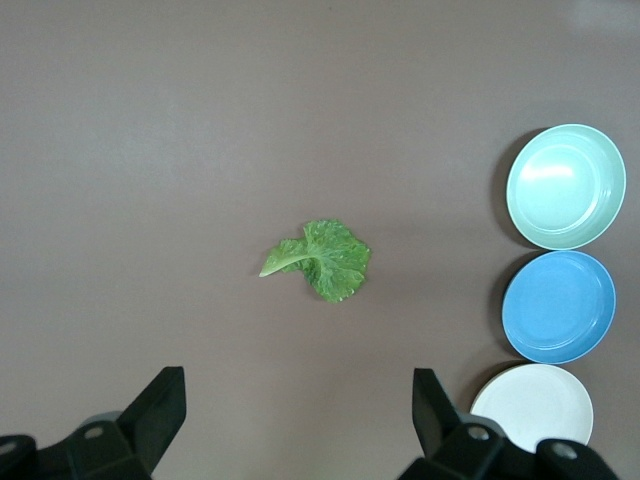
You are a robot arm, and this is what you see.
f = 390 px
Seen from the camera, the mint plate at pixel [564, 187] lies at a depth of 62.6 cm.
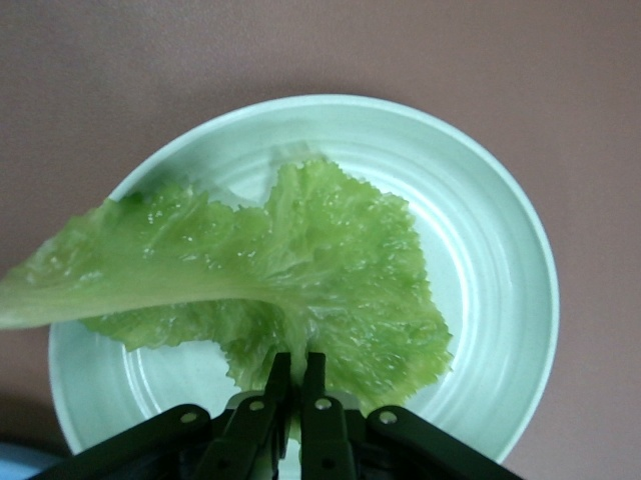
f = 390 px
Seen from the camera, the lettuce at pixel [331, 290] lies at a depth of 14.7 cm.
